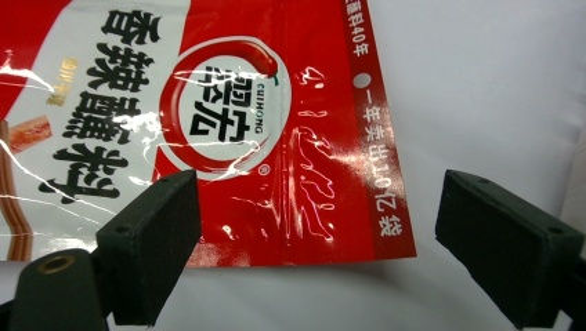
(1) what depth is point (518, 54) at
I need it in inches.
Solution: 6.9 in or so.
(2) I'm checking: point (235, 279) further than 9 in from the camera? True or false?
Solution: False
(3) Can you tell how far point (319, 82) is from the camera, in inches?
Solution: Depth: 5.6 in.
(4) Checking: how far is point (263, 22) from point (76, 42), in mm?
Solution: It's about 94 mm.
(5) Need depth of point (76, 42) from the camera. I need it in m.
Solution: It's 0.144 m away.
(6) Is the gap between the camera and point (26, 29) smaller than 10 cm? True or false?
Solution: False
